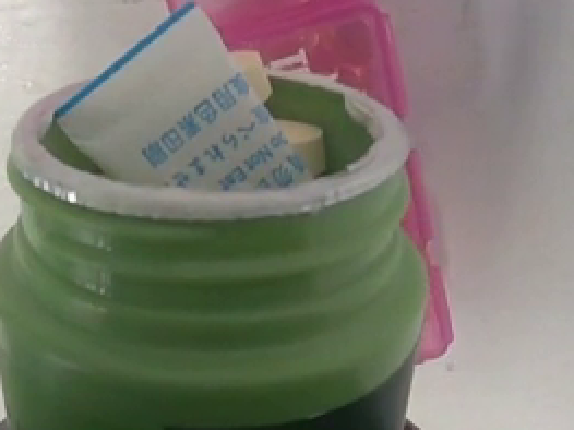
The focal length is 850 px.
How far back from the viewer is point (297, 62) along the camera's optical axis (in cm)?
17.2

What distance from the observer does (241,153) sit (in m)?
0.10

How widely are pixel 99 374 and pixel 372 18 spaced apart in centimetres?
11.1

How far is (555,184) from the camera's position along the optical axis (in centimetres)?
20.5

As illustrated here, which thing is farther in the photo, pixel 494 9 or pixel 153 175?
pixel 494 9

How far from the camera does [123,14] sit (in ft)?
0.61

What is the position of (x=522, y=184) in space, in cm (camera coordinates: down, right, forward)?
(-0.7, 5.4, 20.5)

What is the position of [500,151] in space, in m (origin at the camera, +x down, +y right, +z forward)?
(-0.014, 0.048, 0.202)

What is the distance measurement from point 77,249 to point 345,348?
0.092ft

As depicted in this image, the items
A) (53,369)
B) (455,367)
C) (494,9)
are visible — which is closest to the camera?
(53,369)

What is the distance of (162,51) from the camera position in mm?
100

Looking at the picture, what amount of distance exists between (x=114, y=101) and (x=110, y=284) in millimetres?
30

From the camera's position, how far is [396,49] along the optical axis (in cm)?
17.9

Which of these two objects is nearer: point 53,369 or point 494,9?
point 53,369

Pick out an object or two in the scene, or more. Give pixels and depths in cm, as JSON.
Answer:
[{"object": "blue-and-white packet", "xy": [169, 108], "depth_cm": 10.2}]

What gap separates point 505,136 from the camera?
0.657 feet

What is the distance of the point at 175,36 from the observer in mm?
100

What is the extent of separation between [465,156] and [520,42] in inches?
1.07
